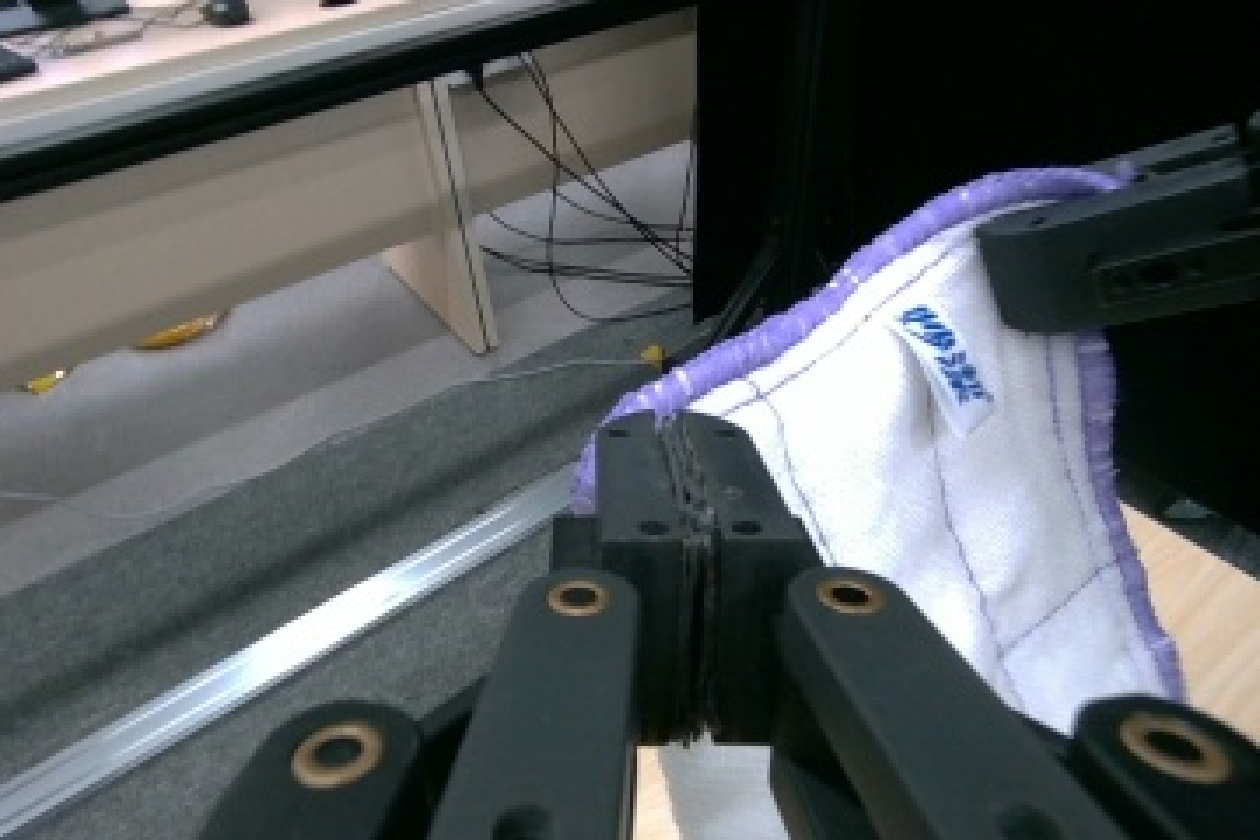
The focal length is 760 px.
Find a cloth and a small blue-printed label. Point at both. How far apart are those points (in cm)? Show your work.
Cloth: at (922, 414), depth ≈ 12.1 cm
Small blue-printed label: at (922, 323), depth ≈ 12.2 cm
Gap in the image plane ≈ 1.5 cm
Depth gap = 12.2 - 12.1 = 0.1 cm
Straight-line distance = sqrt(gap in the image plane^2 + depth gap^2) = sqrt(1.5^2 + 0.1^2) = 1.5 cm
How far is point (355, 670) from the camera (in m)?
1.19
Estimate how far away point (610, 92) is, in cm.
159.0
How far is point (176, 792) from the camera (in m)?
1.05
